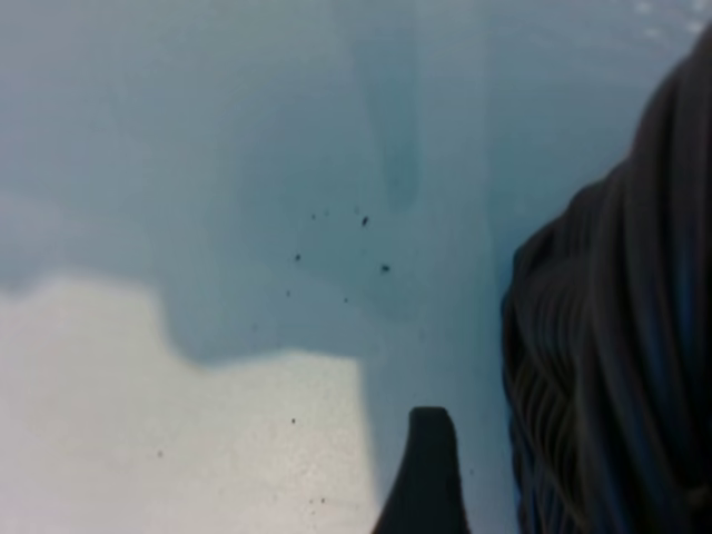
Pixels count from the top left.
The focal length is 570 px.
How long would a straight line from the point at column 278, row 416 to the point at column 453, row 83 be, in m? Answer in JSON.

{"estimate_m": 0.107}

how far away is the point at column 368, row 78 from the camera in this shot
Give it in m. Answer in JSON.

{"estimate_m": 0.155}

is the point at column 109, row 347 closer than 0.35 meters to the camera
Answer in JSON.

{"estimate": true}

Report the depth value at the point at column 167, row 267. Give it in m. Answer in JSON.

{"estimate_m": 0.158}

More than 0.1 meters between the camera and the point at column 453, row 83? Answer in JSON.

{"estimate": true}

